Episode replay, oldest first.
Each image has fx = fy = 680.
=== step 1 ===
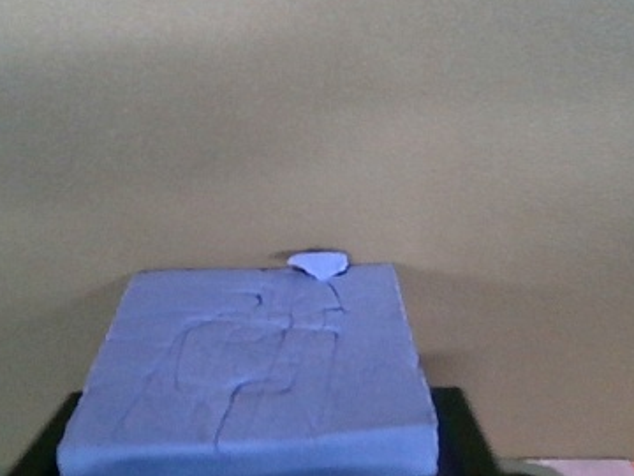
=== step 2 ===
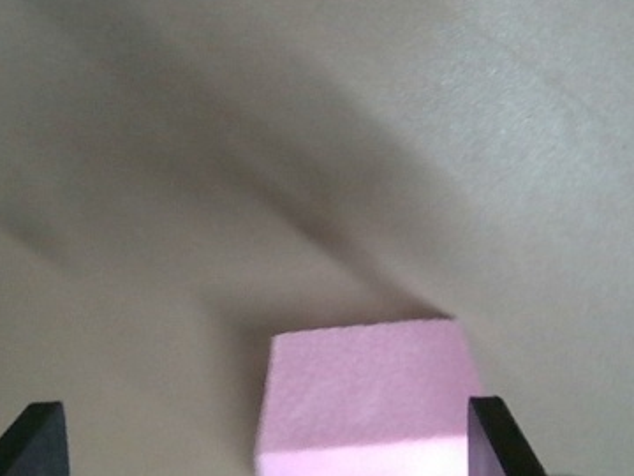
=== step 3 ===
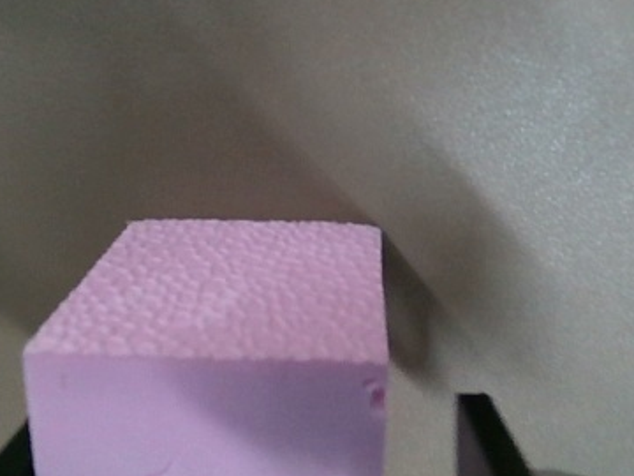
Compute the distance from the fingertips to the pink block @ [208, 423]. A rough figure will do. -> roughly 58 millimetres
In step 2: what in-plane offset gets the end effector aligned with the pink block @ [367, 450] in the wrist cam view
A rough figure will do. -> The offset is 24 millimetres to the right and 12 millimetres down.
